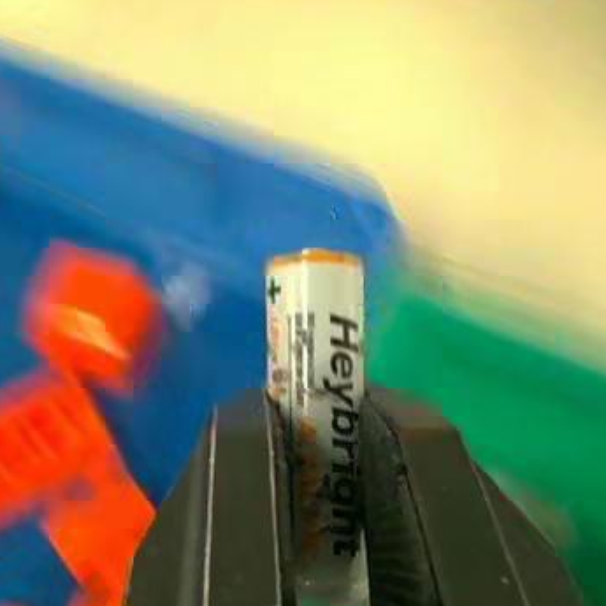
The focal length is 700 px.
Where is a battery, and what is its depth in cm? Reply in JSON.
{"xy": [313, 285], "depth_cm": 8.9}
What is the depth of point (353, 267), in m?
0.092
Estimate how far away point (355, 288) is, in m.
0.092
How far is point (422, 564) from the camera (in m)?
0.062
